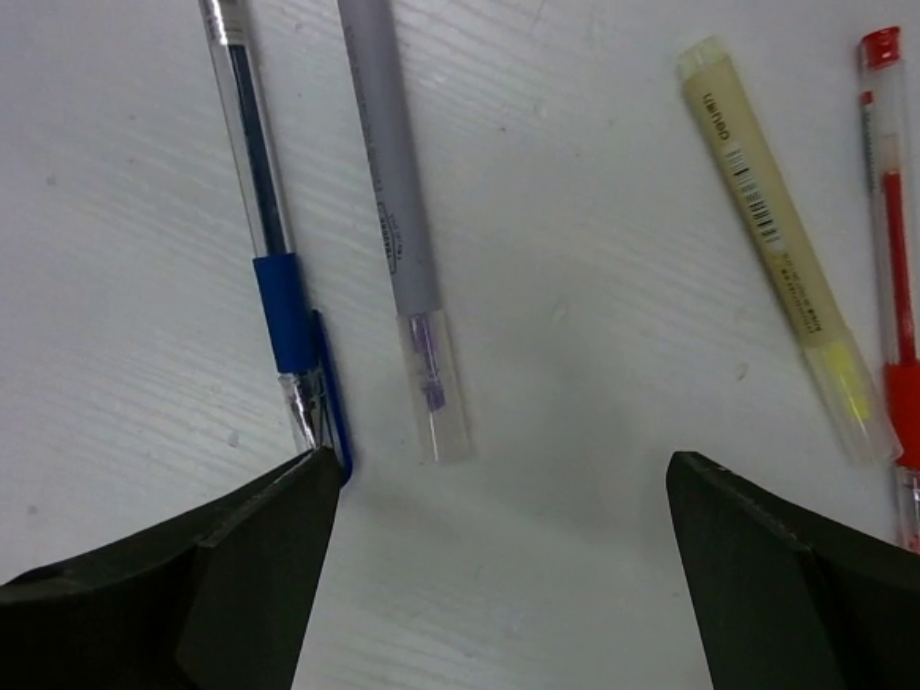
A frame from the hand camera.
**Tell me the along-axis distance from the gripper's tips to the blue pen seen at <295, 330>. Measure in mm.**
Approx. 26 millimetres

**What is the lateral distance, with direction, from the gripper tips to the red pen seen at <886, 114> (mm)?**
94 millimetres to the right

**tool tip to the beige pen seen at <714, 90>, distance please
Measure in mm.**
Approx. 101 millimetres

**Sideways move to line up with the blue pen seen at <295, 330>, please. Measure in mm.**
50 millimetres to the left

**What's the approach distance from the fingertips to the red pen seen at <886, 114> (mm)?**
Approx. 66 millimetres

